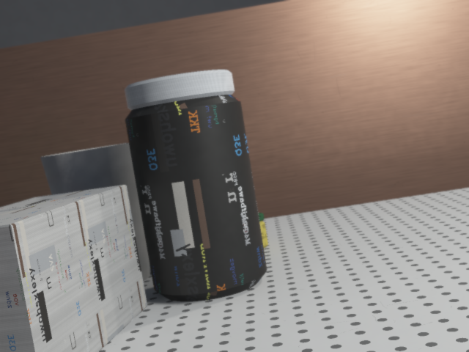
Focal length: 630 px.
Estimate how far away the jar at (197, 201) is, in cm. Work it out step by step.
True span ~ 13.2 cm
Edges: (176, 74), (214, 298)
Span in the image = sqrt((214 - 176)**2 + (298 - 74)**2) = 227 px
Depth = focal length * true span / span in the image = 630 * 13.2 / 227 = 36.6 cm
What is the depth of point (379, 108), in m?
0.919
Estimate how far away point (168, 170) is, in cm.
36.6
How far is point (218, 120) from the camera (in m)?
0.369
